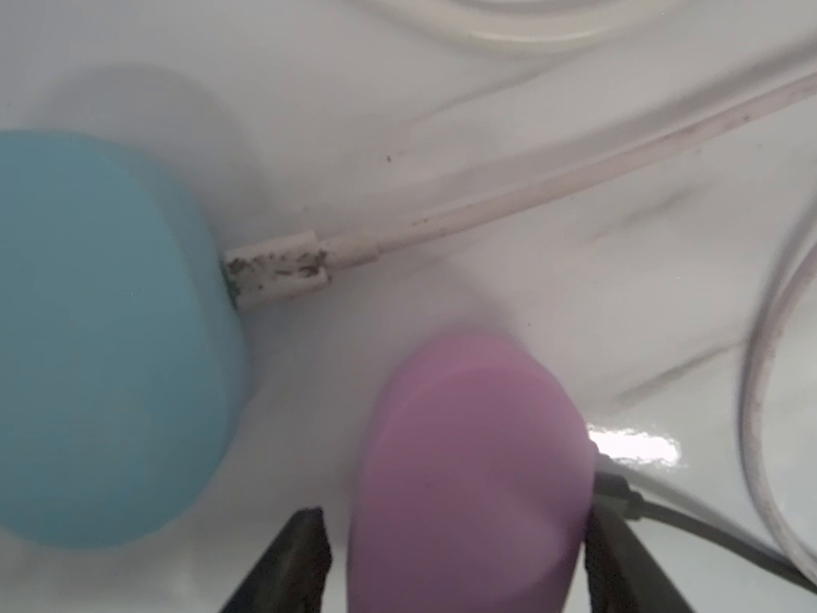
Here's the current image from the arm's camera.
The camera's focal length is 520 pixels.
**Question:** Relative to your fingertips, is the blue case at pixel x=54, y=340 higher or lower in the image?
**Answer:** higher

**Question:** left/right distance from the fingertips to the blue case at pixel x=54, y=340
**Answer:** 5.6cm left

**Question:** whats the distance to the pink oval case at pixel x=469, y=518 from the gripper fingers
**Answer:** 1.3cm

